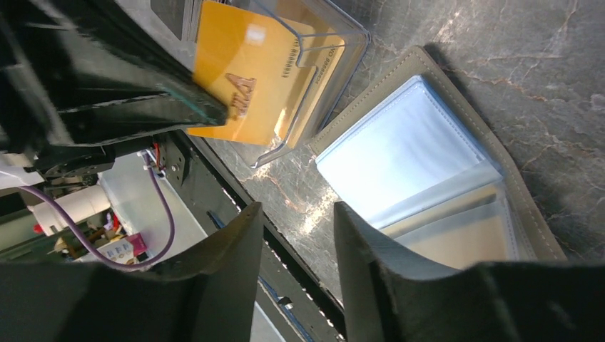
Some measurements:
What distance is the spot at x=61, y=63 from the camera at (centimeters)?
I'd estimate 13 cm.
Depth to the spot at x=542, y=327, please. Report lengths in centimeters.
About 3 cm.
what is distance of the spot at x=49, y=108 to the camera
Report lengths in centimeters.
I'd say 14 cm.
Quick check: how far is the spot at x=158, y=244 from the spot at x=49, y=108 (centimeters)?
Close to 60 cm.
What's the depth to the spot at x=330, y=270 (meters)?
Roughly 0.29 m from the viewpoint.
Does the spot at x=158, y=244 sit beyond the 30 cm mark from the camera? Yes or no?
yes
